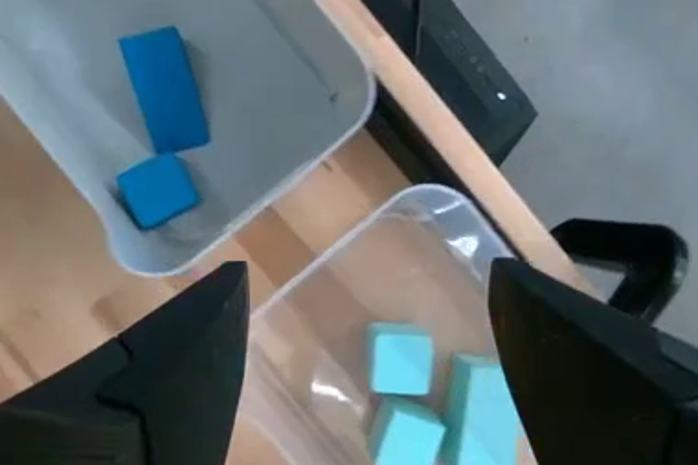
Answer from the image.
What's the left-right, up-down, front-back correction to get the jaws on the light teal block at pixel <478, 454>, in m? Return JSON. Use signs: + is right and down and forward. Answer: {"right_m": 0.07, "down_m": 0.18, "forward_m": 0.14}
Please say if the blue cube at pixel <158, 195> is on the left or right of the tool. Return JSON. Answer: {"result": "left"}
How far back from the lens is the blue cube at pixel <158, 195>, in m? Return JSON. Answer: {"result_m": 0.30}
